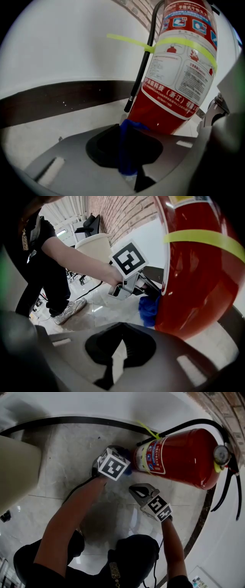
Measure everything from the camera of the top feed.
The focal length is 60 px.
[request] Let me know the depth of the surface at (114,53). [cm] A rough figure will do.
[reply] 16 centimeters
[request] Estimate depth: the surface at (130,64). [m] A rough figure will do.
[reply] 0.21 meters
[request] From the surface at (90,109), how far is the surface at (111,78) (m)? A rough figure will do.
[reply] 0.12 meters
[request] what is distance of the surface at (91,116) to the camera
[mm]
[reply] 156 millimeters
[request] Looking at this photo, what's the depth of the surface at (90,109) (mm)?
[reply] 174 millimeters
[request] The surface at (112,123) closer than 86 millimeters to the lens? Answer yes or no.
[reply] no
